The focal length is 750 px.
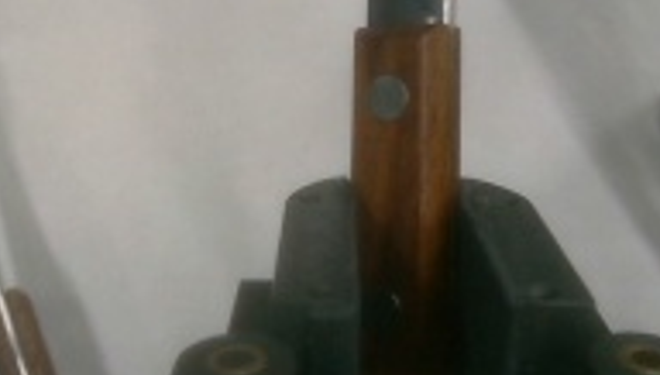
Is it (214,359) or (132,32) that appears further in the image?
(132,32)

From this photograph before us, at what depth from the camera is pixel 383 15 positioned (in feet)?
0.27

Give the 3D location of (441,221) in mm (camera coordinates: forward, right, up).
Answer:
(83, 12, -4)

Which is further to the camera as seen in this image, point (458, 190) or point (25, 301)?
point (25, 301)

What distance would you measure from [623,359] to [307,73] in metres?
0.13

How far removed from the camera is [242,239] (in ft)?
0.58

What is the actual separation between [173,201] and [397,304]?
0.10 m

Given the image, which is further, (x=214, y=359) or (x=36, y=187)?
(x=36, y=187)

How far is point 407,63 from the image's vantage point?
3.13 inches

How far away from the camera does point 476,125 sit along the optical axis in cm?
18.6

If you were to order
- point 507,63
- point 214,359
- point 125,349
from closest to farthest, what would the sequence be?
point 214,359 < point 125,349 < point 507,63

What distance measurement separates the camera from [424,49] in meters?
0.08

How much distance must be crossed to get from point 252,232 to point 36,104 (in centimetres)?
6.0

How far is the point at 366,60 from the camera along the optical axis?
0.268ft

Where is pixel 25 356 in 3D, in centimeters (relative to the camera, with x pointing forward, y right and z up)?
(16.6, -6.8, -3.7)

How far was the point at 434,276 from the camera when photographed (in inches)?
3.26

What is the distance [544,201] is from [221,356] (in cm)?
13.3

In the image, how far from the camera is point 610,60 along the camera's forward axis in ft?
0.63

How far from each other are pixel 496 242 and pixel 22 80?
0.14 meters

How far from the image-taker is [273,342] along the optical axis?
6.7 cm

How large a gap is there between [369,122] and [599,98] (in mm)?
127

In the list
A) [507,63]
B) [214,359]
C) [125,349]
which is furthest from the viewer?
[507,63]

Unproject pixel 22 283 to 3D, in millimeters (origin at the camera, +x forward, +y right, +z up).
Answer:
(170, -70, -22)
